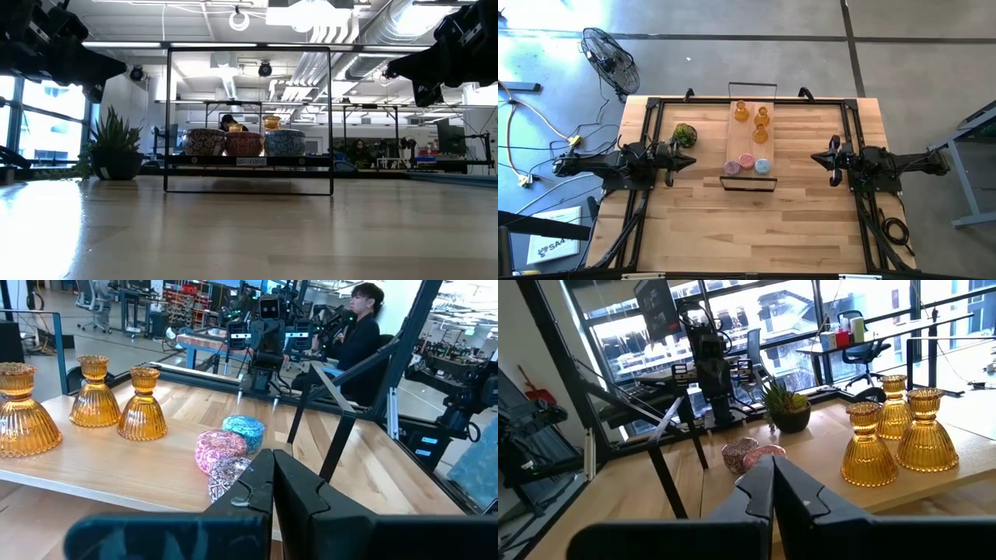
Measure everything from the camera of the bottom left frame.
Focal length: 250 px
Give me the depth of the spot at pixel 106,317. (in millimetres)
3888
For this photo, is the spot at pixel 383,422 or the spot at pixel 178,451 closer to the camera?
spot at pixel 178,451
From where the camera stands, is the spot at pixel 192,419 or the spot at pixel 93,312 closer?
spot at pixel 192,419
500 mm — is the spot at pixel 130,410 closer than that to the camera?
yes
